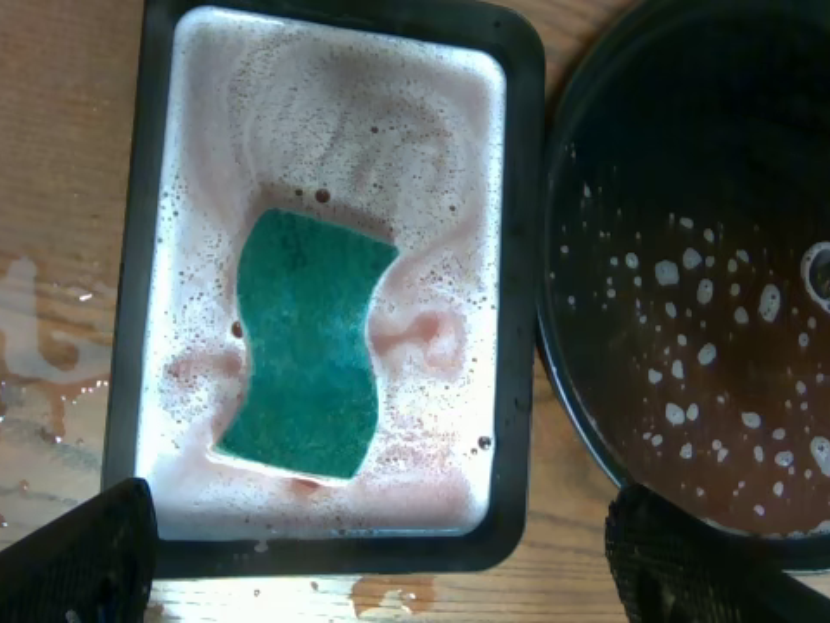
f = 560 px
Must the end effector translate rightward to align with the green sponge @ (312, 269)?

no

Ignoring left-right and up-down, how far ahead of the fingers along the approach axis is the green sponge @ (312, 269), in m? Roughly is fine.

~0.18 m

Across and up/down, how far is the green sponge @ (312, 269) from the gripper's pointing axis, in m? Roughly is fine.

left by 0.03 m and down by 0.03 m

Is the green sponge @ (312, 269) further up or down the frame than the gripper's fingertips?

up

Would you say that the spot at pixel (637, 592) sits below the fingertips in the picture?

yes

